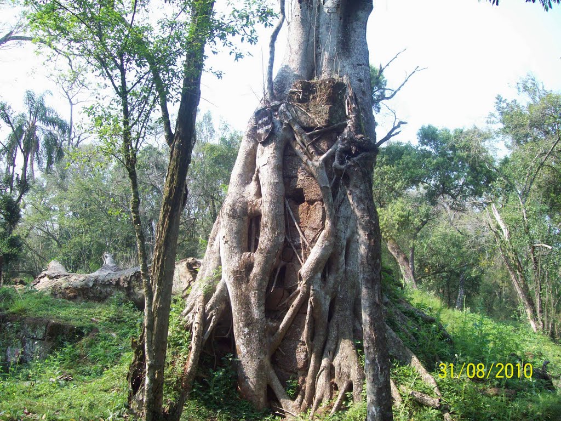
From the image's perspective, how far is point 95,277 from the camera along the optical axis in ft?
30.1

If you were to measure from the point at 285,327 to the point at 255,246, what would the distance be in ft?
4.04

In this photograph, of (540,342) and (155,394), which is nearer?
(155,394)

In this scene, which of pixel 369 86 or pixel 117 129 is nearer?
pixel 117 129

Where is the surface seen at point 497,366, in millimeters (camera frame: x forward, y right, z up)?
(5262, 2707, -1942)

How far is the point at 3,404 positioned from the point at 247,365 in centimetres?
253

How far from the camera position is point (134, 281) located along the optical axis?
351 inches

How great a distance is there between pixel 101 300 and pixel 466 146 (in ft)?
51.8

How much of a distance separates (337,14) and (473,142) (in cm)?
1114

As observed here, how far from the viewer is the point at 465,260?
18.8 m

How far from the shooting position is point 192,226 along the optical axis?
21.0 m

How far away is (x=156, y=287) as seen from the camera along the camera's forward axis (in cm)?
412

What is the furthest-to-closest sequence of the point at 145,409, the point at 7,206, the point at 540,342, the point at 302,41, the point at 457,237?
the point at 457,237 > the point at 7,206 > the point at 540,342 > the point at 302,41 > the point at 145,409

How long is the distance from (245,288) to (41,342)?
12.0ft

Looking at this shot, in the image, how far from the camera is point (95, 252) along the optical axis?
19219mm

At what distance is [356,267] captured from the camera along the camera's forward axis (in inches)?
222

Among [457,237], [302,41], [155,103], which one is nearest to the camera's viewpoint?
[155,103]

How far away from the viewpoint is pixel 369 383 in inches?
144

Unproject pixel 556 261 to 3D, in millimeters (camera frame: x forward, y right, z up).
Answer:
(11406, 7452, -1369)

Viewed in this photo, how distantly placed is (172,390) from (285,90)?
15.1ft

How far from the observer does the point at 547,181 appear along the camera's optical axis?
43.4ft

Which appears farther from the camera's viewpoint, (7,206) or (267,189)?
(7,206)

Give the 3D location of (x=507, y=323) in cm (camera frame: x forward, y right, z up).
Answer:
(1296, 695, -347)
